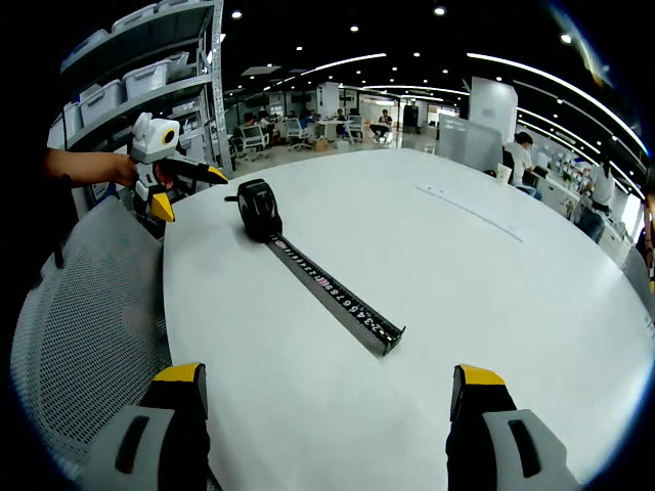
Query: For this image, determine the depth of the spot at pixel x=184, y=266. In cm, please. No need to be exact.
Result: About 27 cm.
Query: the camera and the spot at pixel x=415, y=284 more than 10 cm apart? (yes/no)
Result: Yes.
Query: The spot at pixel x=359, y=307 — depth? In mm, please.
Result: About 205 mm.
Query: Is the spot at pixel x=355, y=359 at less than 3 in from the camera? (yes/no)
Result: No.
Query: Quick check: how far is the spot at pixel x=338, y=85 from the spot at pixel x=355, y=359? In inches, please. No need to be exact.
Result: About 260 in.
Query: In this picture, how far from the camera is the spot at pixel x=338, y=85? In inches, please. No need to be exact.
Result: About 180 in.
